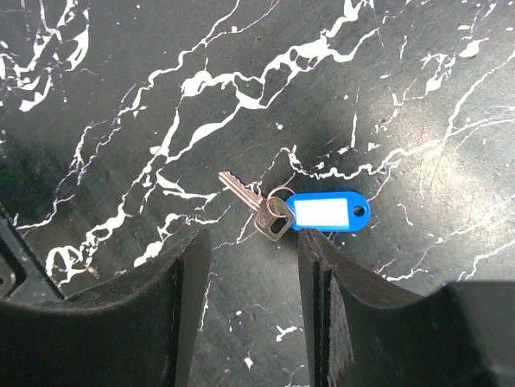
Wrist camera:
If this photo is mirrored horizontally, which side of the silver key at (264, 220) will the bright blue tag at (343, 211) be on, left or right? left
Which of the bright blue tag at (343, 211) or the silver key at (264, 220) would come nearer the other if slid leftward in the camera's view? the bright blue tag
